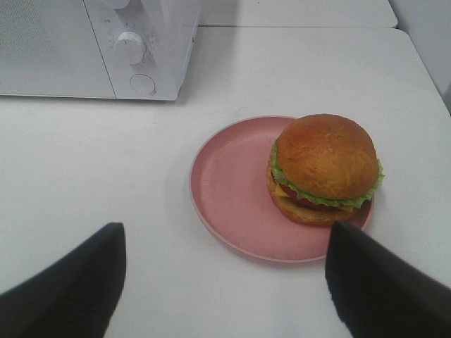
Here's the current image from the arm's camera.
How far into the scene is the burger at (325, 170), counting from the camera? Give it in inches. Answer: roughly 13.2 in
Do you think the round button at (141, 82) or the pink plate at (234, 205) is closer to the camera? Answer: the pink plate
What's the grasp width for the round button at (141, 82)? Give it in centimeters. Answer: roughly 3.5 cm
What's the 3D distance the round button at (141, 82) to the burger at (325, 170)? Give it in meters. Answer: roughly 0.296 m
